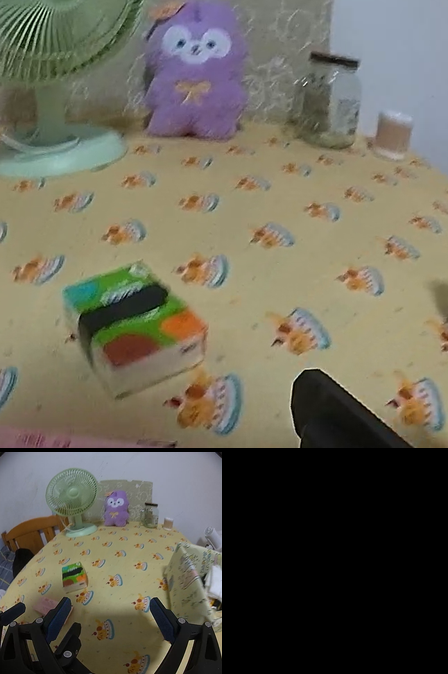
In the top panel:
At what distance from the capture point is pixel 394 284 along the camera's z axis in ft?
1.005

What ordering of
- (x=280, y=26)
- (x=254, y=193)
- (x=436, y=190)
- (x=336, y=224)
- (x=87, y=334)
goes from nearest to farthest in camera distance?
(x=87, y=334) < (x=336, y=224) < (x=254, y=193) < (x=436, y=190) < (x=280, y=26)

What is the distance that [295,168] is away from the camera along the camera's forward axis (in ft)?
1.684

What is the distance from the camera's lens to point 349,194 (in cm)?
45.8

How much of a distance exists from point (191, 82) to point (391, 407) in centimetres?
47.5

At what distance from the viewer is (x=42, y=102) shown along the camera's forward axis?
0.467 m

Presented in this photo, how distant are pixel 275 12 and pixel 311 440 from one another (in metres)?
0.678

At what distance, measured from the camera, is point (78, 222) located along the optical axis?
1.142 ft

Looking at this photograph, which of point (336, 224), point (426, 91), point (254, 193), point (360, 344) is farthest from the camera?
point (426, 91)

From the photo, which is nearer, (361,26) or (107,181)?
(107,181)

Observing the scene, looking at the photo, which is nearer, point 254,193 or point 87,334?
point 87,334

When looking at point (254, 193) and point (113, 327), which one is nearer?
point (113, 327)

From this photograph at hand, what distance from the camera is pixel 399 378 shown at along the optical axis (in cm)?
21.8

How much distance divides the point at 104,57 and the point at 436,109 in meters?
0.606

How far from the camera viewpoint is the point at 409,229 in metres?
0.402

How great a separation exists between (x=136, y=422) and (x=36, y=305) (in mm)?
112

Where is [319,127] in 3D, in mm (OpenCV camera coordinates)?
(140, -146, 610)

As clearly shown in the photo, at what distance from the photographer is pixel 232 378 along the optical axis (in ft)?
0.679

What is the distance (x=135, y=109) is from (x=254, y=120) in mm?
192

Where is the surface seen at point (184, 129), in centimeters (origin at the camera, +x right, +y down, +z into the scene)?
(-5.1, -13.3, 58.4)

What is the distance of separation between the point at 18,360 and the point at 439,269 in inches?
13.07

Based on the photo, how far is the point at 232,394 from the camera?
19.7 centimetres

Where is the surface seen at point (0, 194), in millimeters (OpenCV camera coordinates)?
(-226, -41, 402)
